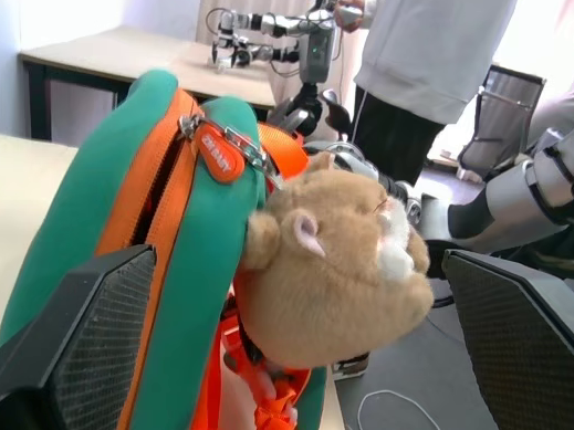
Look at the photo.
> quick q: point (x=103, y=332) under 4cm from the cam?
No
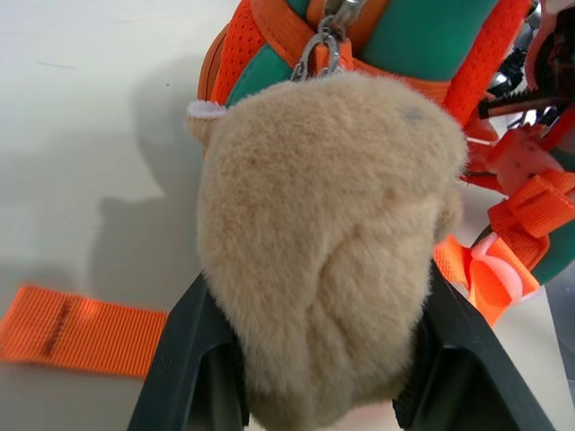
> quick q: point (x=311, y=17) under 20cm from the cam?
Yes
